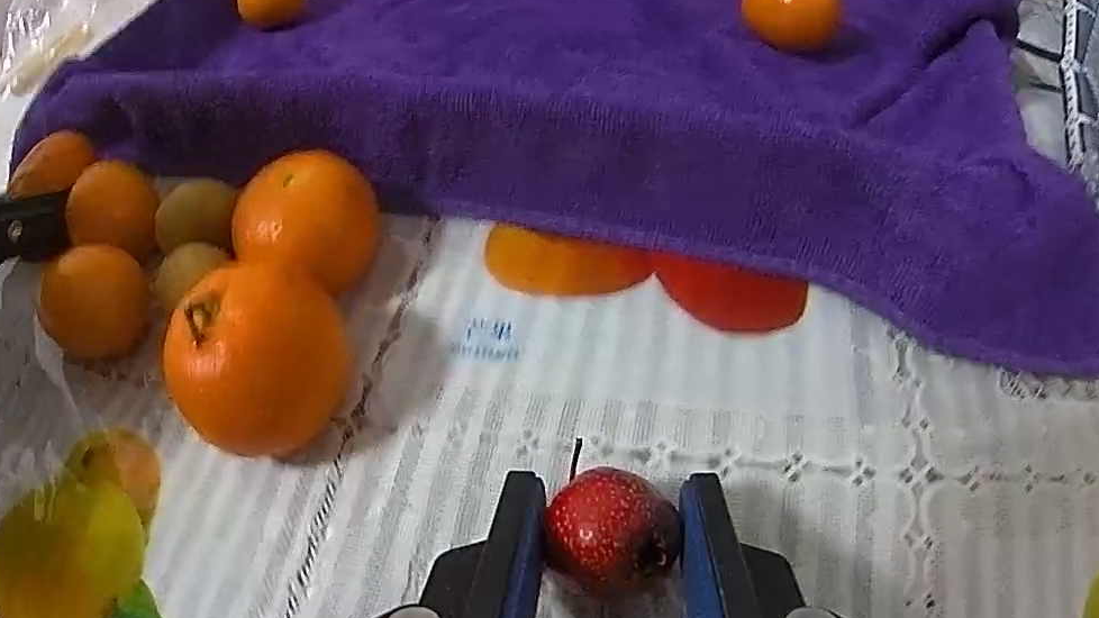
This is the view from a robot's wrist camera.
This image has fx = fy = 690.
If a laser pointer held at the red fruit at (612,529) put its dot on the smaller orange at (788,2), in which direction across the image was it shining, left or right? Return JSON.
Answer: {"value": "right"}
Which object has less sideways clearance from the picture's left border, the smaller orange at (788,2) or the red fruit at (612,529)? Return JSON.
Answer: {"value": "the red fruit"}
